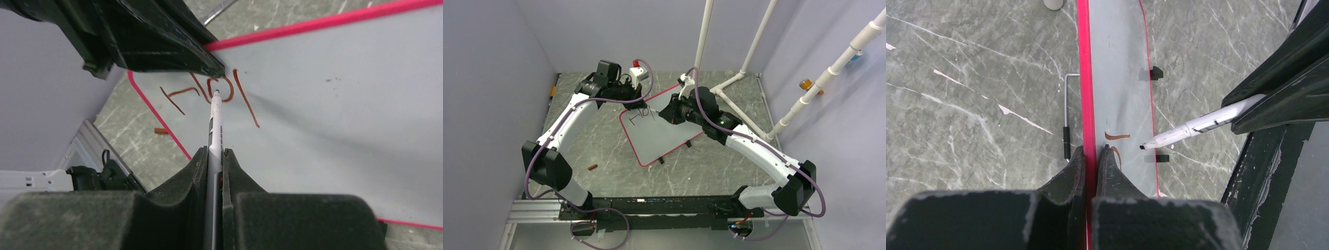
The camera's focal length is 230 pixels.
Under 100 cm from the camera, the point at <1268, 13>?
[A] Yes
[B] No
A
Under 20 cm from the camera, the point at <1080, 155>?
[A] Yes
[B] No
A
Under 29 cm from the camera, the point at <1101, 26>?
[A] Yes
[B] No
A
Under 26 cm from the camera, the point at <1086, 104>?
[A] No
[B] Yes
B
